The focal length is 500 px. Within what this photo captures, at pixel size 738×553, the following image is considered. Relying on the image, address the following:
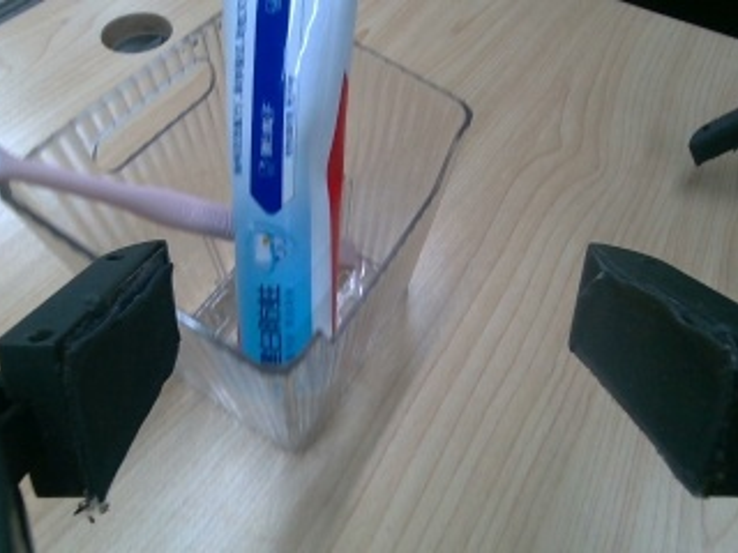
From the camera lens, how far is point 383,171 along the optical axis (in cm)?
20.2

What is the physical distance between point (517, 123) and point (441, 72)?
2.56 inches

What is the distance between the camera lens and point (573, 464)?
0.210 meters

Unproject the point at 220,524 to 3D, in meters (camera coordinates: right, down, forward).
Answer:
(-0.057, 0.094, 0.187)

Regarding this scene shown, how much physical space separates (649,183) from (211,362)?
275 millimetres

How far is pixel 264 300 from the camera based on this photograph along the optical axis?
16.5cm

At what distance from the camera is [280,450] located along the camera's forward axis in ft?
0.666

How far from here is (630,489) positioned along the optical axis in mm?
206

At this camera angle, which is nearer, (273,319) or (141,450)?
(273,319)

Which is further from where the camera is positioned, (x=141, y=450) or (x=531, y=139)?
(x=531, y=139)

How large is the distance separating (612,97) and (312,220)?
0.273m

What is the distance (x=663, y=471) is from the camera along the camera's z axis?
0.693 ft

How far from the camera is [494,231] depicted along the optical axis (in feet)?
0.891

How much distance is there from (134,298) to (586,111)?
326 millimetres

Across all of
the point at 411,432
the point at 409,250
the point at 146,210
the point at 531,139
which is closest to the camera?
the point at 146,210

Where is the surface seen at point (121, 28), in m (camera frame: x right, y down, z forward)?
(-0.181, -0.181, 0.354)

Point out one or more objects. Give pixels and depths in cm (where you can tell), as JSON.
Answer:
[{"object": "clear plastic box", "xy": [409, 208]}, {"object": "pink toothbrush", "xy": [86, 183], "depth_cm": 13.6}]

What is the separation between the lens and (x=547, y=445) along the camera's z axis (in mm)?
213
